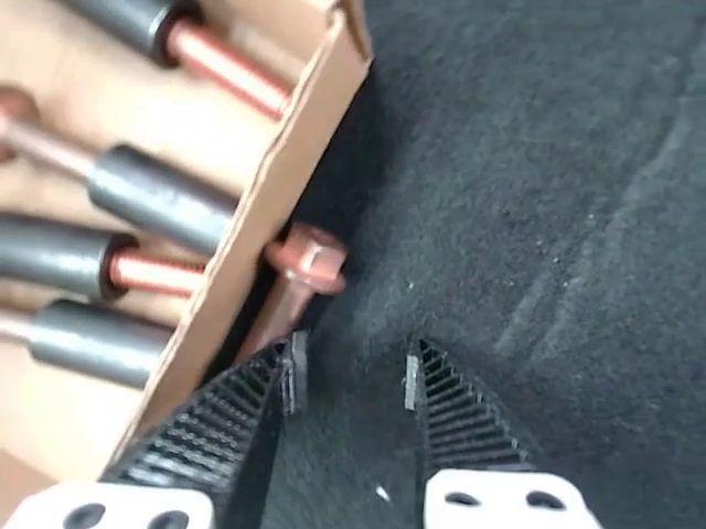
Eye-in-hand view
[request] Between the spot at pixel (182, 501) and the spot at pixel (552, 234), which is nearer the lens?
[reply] spot at pixel (182, 501)
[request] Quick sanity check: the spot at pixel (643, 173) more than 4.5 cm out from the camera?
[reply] Yes
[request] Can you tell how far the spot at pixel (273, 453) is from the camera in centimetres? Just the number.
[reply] 10.5
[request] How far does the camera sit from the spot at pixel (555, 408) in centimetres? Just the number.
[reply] 12.1
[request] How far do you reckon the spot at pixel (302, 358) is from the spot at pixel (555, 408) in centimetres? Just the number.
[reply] 6.2
